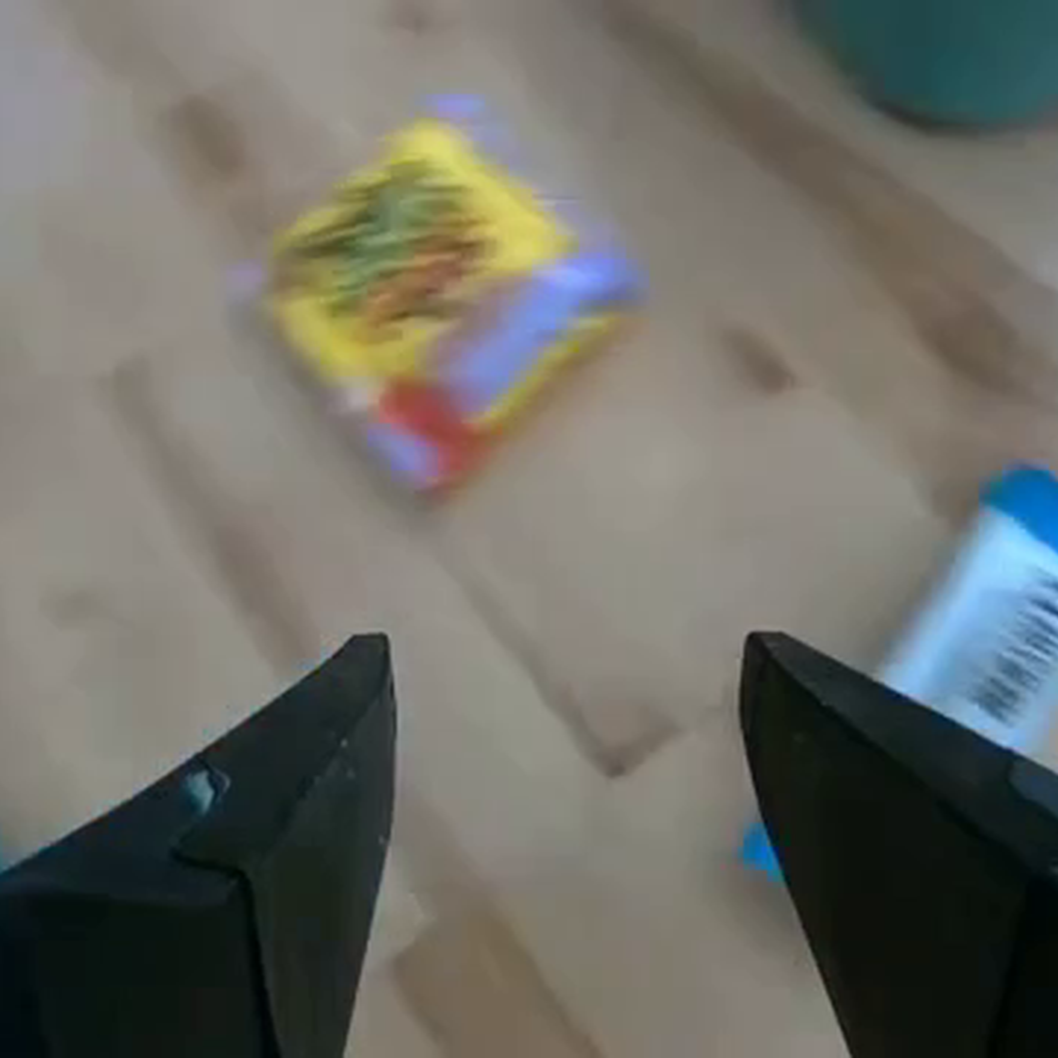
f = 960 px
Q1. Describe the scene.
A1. A blurry view looks down past two dark gripper fingers at a light wooden surface. A square yellow and purple packet with a red corner lies ahead, and a white item with blue ends and a barcode is partly hidden by the right finger. Part of a dark green object shows in the top right corner.

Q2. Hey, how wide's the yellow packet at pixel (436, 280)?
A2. approx. 6.8 cm

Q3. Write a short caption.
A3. A dark gripper above a wooden surface with a few colourful items.

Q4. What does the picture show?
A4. It shows a gripper over a wooden surface with a colourful yellow and purple packet, a blue-and-white item with a barcode, and part of a green object.

